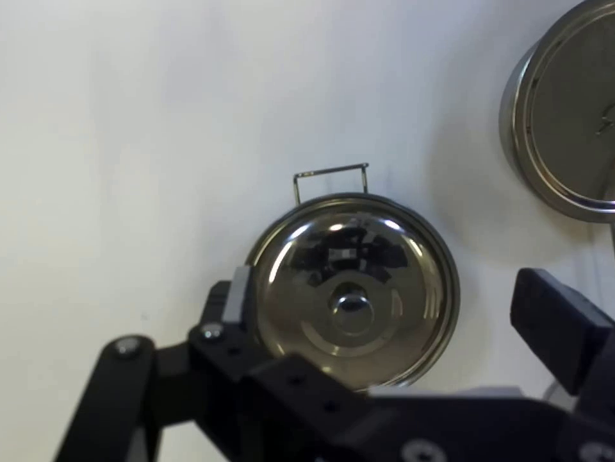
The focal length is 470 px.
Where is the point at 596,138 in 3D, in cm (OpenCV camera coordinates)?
(12.4, -4.0, 20.7)

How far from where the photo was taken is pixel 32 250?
241 millimetres

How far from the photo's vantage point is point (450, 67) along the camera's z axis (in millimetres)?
224

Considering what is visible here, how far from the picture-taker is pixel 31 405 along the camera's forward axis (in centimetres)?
26.0

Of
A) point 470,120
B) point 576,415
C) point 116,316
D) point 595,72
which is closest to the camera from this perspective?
point 576,415

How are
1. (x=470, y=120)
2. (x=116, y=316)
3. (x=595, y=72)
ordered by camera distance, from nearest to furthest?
(x=595, y=72)
(x=470, y=120)
(x=116, y=316)

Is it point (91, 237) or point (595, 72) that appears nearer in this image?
point (595, 72)

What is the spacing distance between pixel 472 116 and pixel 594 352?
0.14 m

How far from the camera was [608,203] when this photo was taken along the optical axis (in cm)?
21.3

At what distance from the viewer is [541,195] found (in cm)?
21.1

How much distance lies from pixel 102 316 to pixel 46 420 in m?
0.07

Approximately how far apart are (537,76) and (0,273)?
0.28 metres

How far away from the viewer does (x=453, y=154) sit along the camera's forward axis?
0.23 meters

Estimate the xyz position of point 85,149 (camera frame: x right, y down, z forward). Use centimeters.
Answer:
(-11.0, -4.1, 23.1)

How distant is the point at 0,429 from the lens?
0.864ft

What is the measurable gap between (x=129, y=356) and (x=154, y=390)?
0.01m

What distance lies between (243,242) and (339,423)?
16.7 centimetres

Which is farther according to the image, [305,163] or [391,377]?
[305,163]

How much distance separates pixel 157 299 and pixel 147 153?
7.7 cm

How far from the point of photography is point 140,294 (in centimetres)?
24.7

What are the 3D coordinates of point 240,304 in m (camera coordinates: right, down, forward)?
(-0.019, 0.020, 0.129)

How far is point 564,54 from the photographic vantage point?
0.652 feet

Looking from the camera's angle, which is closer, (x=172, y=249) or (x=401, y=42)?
(x=401, y=42)
